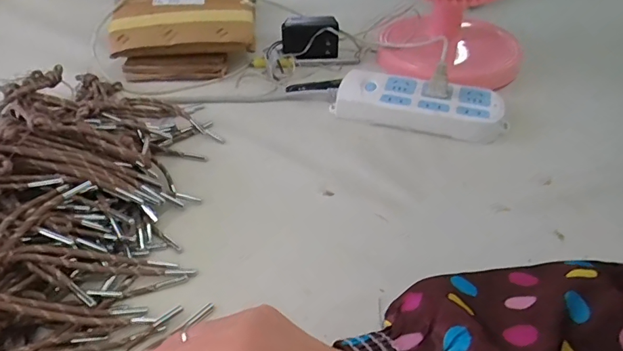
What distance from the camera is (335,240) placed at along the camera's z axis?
0.390 m

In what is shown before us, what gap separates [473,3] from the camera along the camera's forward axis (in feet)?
1.716

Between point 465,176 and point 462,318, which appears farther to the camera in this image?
point 465,176

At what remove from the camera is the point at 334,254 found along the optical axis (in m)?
0.377

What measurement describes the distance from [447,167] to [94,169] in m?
0.330

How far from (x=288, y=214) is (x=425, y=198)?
0.133 meters

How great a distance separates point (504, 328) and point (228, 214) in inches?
10.04

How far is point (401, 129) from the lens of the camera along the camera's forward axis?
503 mm

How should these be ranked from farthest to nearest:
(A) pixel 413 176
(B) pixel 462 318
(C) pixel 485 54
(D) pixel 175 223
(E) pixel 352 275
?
(C) pixel 485 54 → (A) pixel 413 176 → (D) pixel 175 223 → (E) pixel 352 275 → (B) pixel 462 318

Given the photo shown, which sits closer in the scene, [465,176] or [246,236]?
[246,236]

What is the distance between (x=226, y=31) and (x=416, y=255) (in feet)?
1.260

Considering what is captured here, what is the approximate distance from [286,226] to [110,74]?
1.160 feet

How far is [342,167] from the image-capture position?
460mm

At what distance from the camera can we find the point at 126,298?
35.0 centimetres

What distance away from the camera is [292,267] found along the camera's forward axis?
14.58 inches

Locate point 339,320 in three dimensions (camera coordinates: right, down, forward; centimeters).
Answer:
(2.1, 10.7, 33.5)

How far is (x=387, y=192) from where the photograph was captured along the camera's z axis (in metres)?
0.437

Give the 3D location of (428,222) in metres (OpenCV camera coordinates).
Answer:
(0.106, 0.043, 0.409)

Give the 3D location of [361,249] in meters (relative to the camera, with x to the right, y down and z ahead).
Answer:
(0.043, 0.063, 0.386)

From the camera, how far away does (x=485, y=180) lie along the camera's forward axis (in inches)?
17.15

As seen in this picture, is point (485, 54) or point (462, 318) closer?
point (462, 318)

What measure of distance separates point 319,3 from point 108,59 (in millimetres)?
579

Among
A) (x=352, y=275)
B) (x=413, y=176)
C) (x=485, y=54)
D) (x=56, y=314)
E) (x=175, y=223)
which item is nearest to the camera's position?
(x=56, y=314)
